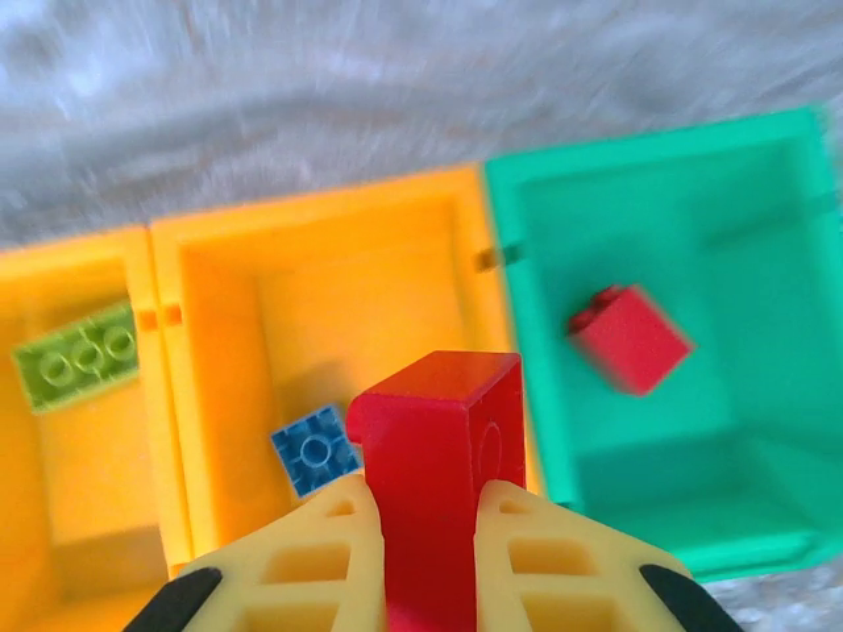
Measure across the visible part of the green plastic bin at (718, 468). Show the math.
Actual span: about 18.0 cm
Edges: (653, 134), (723, 577)
Span in the image = sqrt((723 - 653)^2 + (577 - 134)^2) = 448 px
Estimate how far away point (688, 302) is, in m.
0.250
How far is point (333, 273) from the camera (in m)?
0.253
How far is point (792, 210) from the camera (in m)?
0.188
